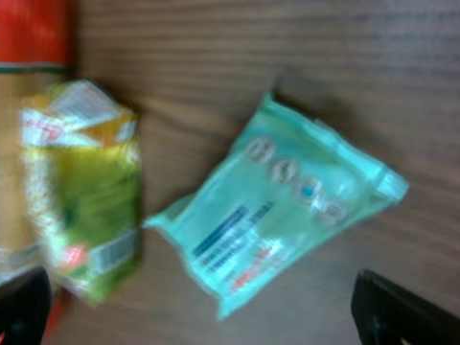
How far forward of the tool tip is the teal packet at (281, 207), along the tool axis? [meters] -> 0.059
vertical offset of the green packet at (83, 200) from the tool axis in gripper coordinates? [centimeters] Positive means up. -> -2.2
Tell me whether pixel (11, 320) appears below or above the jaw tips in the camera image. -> below
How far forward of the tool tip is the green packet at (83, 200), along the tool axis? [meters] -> 0.089
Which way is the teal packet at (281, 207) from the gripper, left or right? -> right
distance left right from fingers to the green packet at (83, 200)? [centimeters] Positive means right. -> -7.0
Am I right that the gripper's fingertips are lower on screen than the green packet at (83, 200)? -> yes
